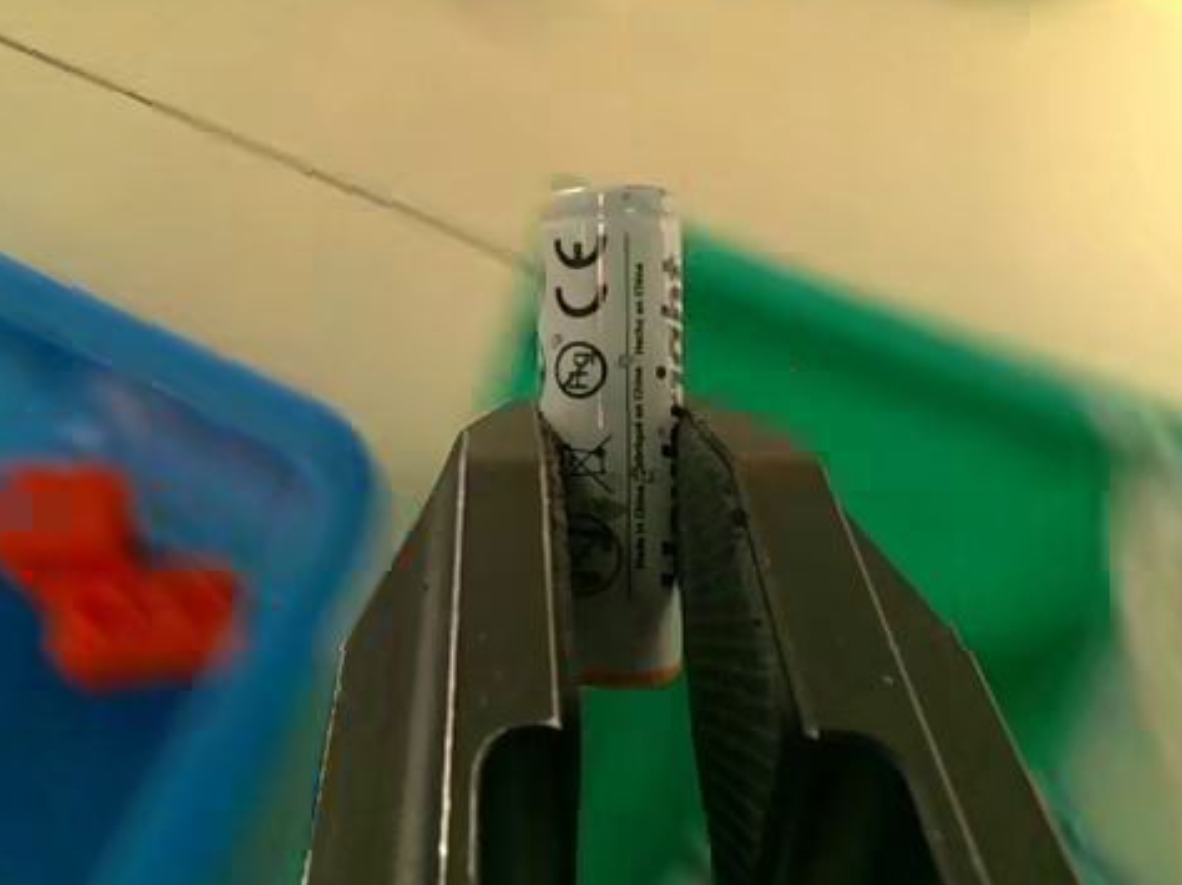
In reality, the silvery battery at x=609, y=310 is 1.0 cm wide.
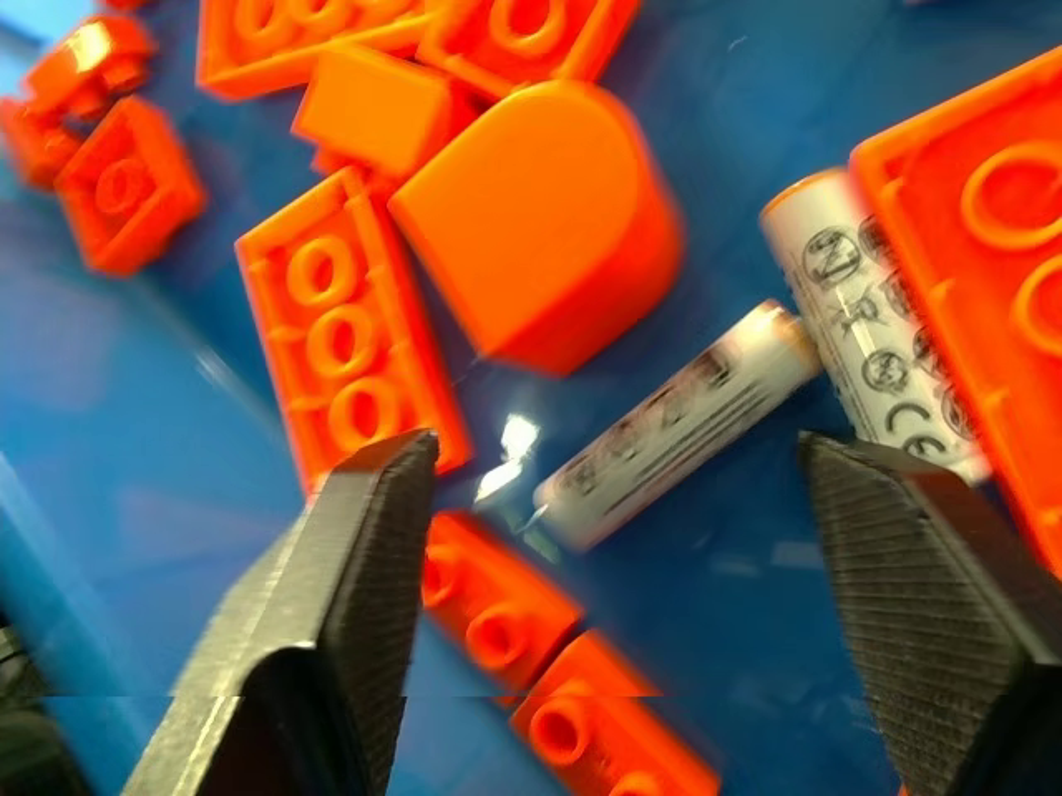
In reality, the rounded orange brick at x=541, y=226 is 3.7 cm wide.
